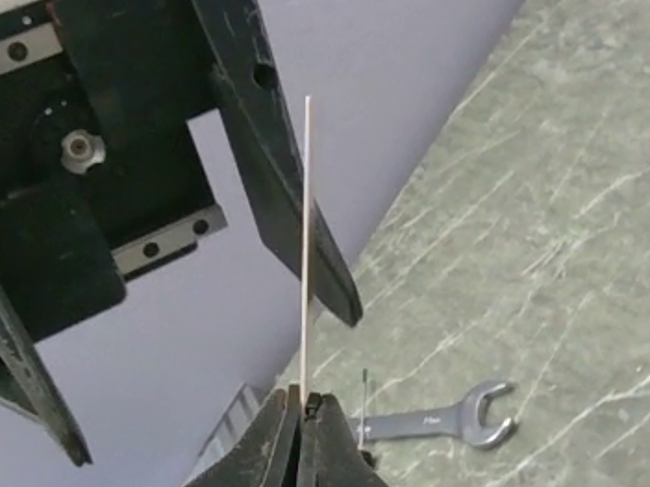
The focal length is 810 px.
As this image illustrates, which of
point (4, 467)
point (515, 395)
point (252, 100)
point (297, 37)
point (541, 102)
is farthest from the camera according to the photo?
point (4, 467)

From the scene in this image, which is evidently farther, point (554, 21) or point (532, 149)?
point (554, 21)

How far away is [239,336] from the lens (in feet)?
2.672

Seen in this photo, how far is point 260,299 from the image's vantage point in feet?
2.646

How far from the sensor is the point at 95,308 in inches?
11.03

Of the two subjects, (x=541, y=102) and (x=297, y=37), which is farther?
(x=297, y=37)

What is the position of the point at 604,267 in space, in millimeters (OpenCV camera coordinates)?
(185, 16, 529)

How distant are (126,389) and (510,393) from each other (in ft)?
1.352

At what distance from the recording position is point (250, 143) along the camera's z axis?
0.257m

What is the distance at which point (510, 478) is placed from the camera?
0.510 metres

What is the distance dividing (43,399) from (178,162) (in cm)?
10.7

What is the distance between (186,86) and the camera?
0.891 ft

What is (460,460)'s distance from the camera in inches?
21.76

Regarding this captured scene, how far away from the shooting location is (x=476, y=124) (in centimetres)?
72.4

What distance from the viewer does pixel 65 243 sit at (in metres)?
0.269

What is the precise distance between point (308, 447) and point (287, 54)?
2.140 feet

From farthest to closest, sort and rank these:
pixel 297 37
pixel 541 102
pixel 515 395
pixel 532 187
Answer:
pixel 297 37, pixel 541 102, pixel 532 187, pixel 515 395

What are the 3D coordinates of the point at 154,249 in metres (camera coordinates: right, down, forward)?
(-0.062, 0.002, 0.293)

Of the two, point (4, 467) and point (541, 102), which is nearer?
point (541, 102)

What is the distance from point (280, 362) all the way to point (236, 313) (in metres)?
0.078

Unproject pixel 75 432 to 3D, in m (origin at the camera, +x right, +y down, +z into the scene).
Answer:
(-0.067, 0.051, 0.213)

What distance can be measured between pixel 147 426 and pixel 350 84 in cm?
39.9

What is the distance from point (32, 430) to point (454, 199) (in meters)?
0.460
